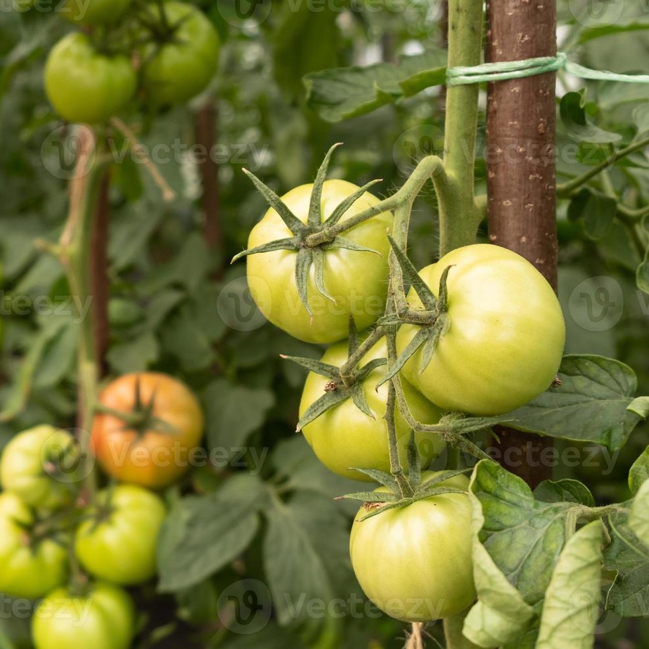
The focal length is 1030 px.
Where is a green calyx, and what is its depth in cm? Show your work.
Position in the image: (315, 228)
Edge pixels: (297, 289), (338, 143)
Apparent size = √((338 − 297)² + (289 − 143)²) = 152 px
Real size ≈ 6.0 cm
Distance = focal length × real size ÷ apparent size = 1030 × 6.0 ÷ 152 = 40.7 cm
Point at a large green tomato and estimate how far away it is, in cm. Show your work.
Position in the image: (489, 333)
Edge pixels: (472, 413), (506, 249)
Apparent size = √((506 − 472)² + (413 − 249)²) = 167 px
Real size ≈ 6.5 cm
Distance = focal length × real size ÷ apparent size = 1030 × 6.5 ÷ 167 = 40.1 cm
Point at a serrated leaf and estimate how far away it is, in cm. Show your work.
Position in the image: (583, 404)
Edge pixels: (508, 424), (636, 390)
Apparent size = √((636 − 508)² + (424 − 390)²) = 132 px
Real size ≈ 5.9 cm
Distance = focal length × real size ÷ apparent size = 1030 × 5.9 ÷ 132 = 46.0 cm
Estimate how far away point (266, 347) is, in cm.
78.8
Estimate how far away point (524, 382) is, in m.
0.399
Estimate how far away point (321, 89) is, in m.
0.561
